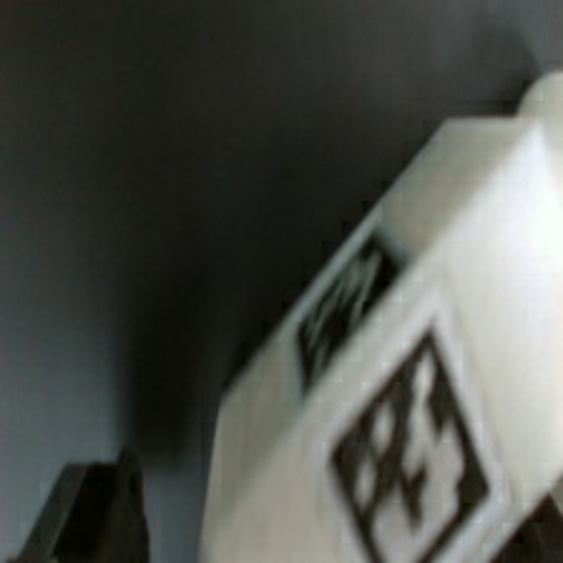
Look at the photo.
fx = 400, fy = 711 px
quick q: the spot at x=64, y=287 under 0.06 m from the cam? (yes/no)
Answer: No.
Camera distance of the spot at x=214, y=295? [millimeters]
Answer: I'd estimate 90 mm.
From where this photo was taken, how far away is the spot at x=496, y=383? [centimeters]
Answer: Roughly 6.8 cm.
